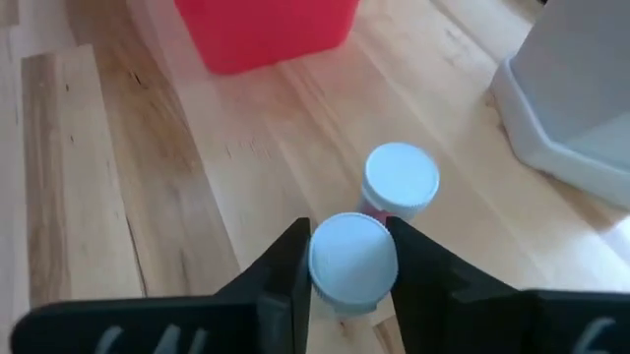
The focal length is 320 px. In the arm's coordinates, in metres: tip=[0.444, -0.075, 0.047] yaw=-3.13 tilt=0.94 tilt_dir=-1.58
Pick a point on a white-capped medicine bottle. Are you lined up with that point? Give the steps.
White-capped medicine bottle: pixel (353, 265)
Going straight down, the gripper lands at: (352, 232)
Error right in the picture ≈ -0.002 m
Error up in the picture ≈ -0.016 m
Picture right, in the arm's axes = (cos(yaw), sin(yaw)) = (cos(-3.13), sin(-3.13)) = (-1.000, -0.012)
Picture up, in the arm's axes = (-sin(yaw), cos(yaw)) = (0.012, -1.000)
Move = error right × picture right + error up × picture up = -0.002 × (-1.000, -0.012) + (-0.016) × (0.012, -1.000) = (0.002, 0.016) m
Goal = tip + move = (0.444, -0.075) + (0.002, 0.016) = (0.446, -0.059) m
Length of the move = √(0.002² + 0.016²) = 0.016 m
Lined up (within 0.02 m)? 0.016 < 0.02, so yes
